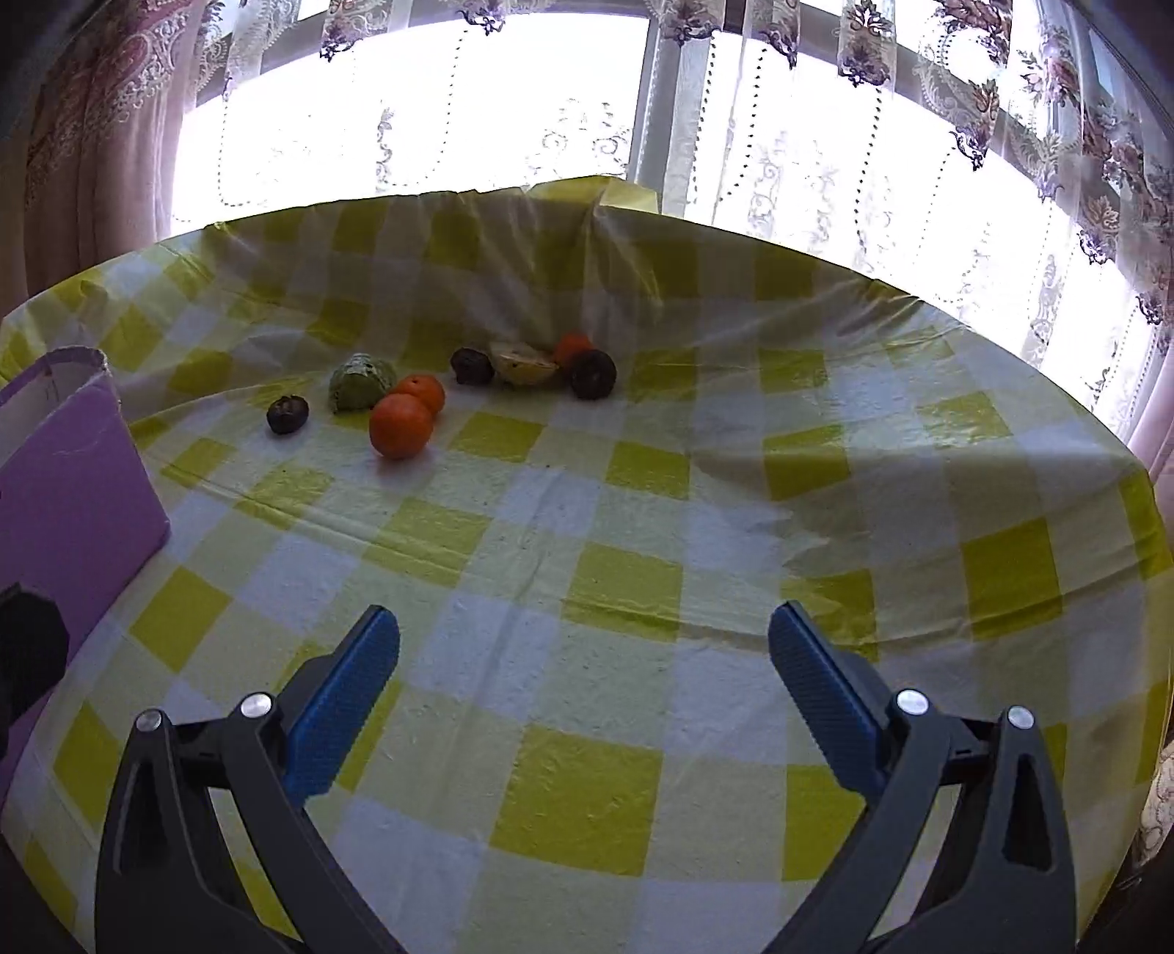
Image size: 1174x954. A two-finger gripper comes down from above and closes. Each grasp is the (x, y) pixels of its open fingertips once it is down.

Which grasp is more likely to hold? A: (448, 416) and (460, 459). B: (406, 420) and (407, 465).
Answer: B

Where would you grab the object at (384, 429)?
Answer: [[345, 445], [462, 428]]

